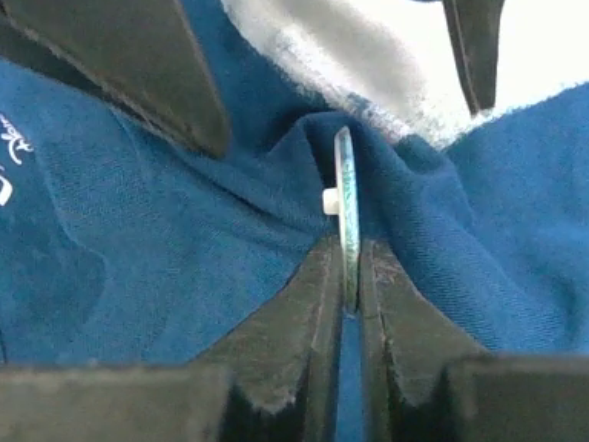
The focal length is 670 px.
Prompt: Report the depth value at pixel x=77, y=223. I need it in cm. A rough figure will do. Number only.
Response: 17

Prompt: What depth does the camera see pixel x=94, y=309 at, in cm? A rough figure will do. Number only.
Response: 18

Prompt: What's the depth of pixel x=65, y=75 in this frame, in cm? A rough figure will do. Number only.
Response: 13

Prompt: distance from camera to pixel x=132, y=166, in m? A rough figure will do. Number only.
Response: 0.18

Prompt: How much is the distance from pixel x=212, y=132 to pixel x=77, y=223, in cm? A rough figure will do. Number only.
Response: 4

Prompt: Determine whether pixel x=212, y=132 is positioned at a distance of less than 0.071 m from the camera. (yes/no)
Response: no

